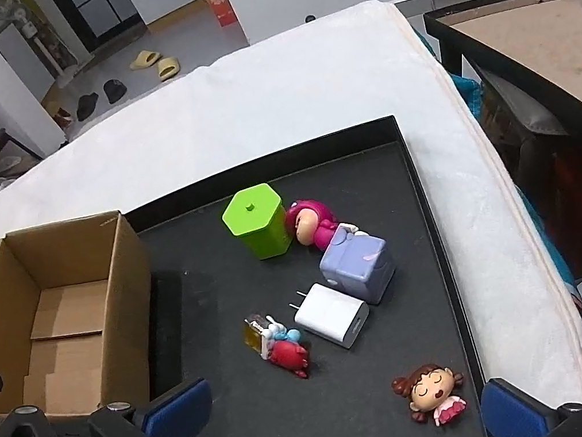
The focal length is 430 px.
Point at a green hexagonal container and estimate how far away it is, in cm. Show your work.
Position in the image: (254, 215)
Edges: (245, 188), (265, 258)
Size in pixels = √((265 - 245)² + (258 - 188)²) = 73 px
Real size ≈ 6.2 cm
Distance from the camera = focal length · real size / size in pixels = 430 · 6.2 / 73 = 36.5 cm
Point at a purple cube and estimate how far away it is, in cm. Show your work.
Position in the image: (357, 265)
Edges: (326, 251), (391, 277)
Size in pixels = √((391 - 326)² + (277 - 251)²) = 70 px
Real size ≈ 5.1 cm
Distance from the camera = focal length · real size / size in pixels = 430 · 5.1 / 70 = 31.3 cm
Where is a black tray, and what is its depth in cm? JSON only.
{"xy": [334, 434], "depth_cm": 27.9}
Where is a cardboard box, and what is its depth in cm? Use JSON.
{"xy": [63, 314], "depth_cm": 36.0}
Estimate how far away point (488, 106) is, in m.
0.498
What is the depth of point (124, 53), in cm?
210.2
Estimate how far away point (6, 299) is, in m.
0.313
